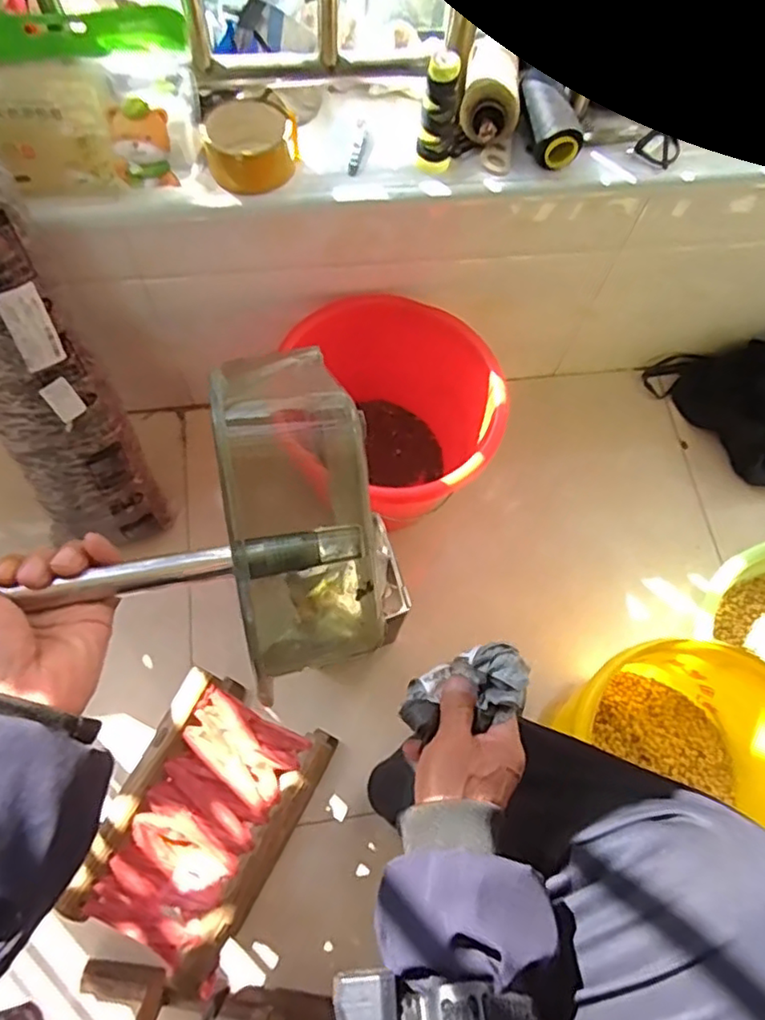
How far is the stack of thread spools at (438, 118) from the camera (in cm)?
63.1
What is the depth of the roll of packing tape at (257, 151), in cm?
66.0
